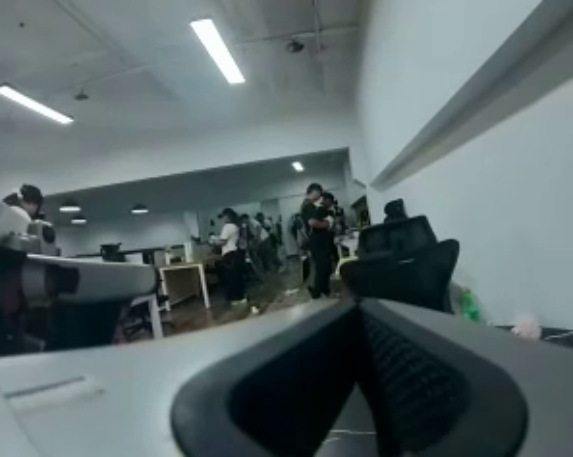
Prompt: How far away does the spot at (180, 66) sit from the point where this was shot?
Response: 360.1 cm from the camera.

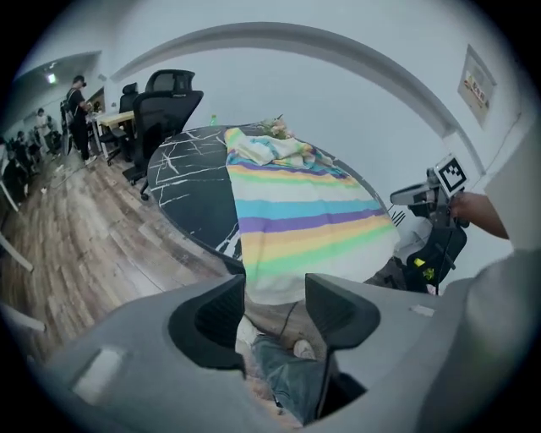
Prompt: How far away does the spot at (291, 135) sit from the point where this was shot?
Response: 50.3 cm from the camera.

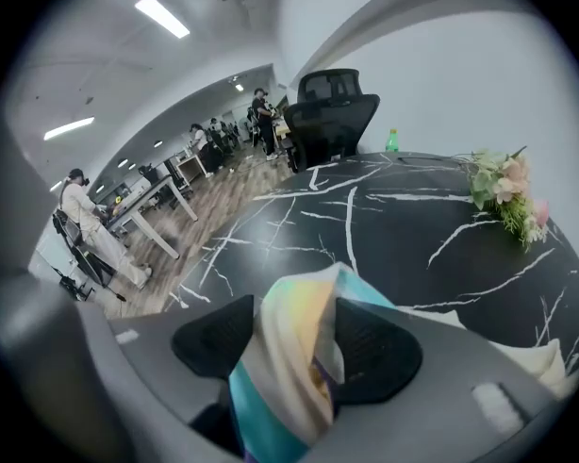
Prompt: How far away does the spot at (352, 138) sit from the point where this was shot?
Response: 75.6 cm from the camera.

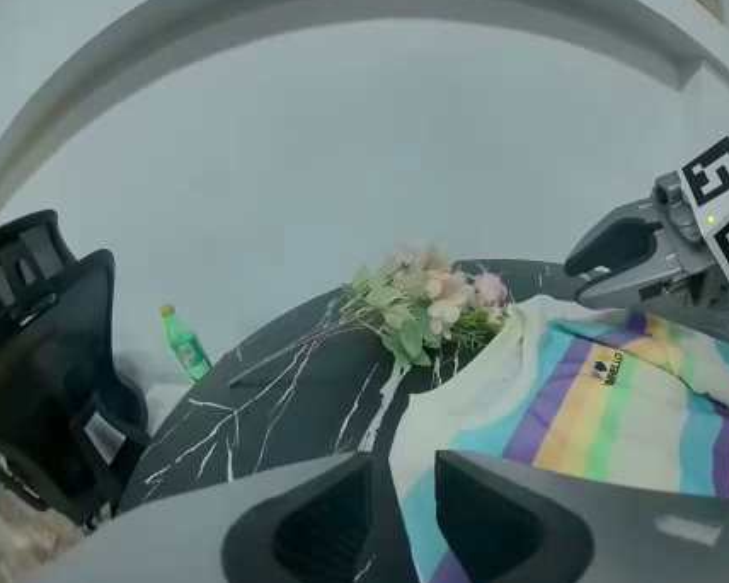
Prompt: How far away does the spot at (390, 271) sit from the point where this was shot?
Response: 27.5 cm from the camera.

